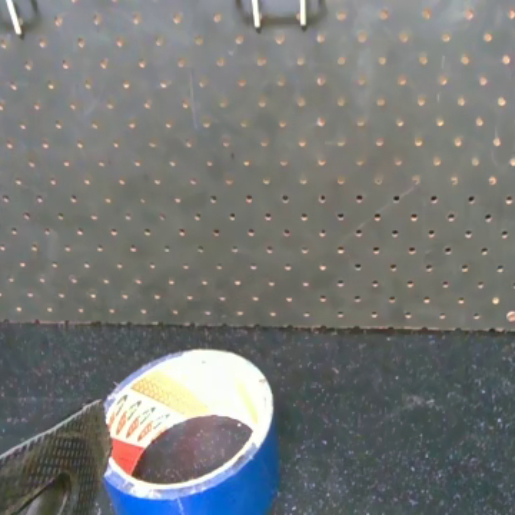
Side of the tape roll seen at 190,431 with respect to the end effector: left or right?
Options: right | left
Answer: left
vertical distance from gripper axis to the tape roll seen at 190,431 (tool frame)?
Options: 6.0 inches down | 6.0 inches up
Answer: 6.0 inches down
